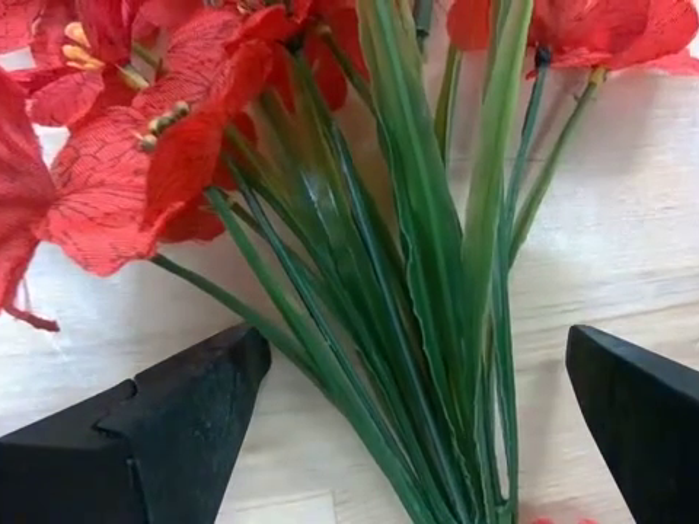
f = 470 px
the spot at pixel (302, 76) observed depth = 0.082 m
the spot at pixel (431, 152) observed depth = 0.080 m
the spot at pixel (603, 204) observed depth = 0.105 m
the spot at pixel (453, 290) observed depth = 0.085 m
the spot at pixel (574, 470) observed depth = 0.112 m
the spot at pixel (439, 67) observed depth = 0.096 m
